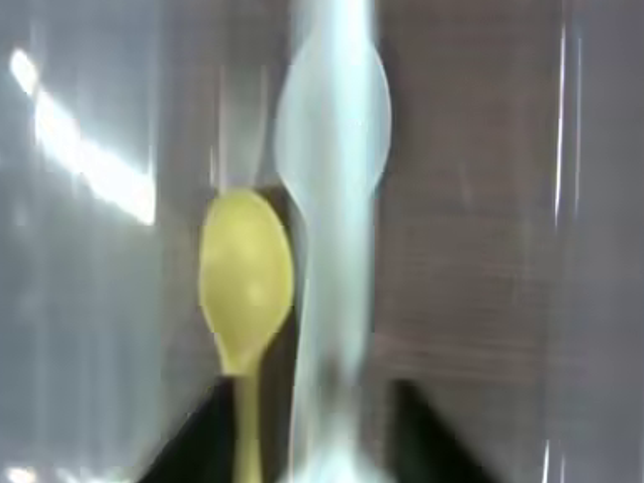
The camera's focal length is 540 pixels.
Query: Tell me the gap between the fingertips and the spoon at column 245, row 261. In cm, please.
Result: 8.0
